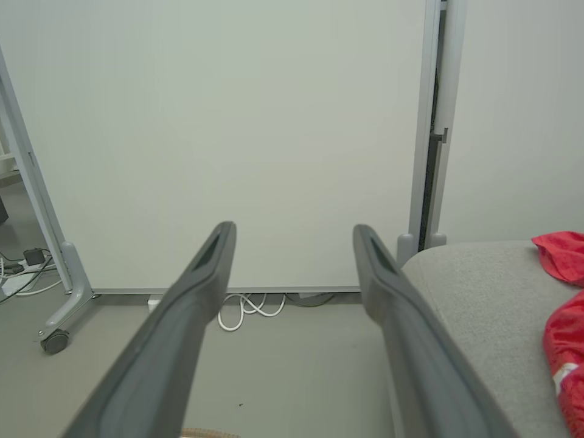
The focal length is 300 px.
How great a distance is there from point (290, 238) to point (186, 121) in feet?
1.256

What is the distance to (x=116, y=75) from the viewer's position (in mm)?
665

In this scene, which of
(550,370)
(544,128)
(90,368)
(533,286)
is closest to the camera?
(550,370)

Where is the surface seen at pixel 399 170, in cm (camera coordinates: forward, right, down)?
(70.1, 25.5, -11.6)

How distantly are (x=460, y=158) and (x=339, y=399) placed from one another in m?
0.600

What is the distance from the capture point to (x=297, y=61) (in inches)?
24.59

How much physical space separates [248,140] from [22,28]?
22.21 inches

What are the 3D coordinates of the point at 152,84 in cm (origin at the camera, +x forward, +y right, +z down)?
(66.7, -31.5, -30.3)

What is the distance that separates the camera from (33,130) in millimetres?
733

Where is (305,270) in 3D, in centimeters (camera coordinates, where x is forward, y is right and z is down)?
(83.3, 3.5, 14.4)

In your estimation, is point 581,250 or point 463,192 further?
point 463,192

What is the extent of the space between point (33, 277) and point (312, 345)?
43.63 inches

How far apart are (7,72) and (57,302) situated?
0.720m

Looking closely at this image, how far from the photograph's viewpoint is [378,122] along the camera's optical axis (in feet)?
2.169

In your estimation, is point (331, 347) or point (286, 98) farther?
point (331, 347)

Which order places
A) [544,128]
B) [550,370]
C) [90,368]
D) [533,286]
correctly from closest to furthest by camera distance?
1. [550,370]
2. [533,286]
3. [544,128]
4. [90,368]

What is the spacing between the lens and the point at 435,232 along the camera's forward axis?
760mm

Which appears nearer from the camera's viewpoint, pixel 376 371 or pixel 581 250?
pixel 581 250

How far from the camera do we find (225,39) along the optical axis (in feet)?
2.030

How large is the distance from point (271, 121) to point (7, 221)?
211.8 cm

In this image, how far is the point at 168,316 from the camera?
0.071 meters

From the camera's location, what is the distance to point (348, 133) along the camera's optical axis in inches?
26.63

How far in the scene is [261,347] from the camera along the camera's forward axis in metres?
0.765
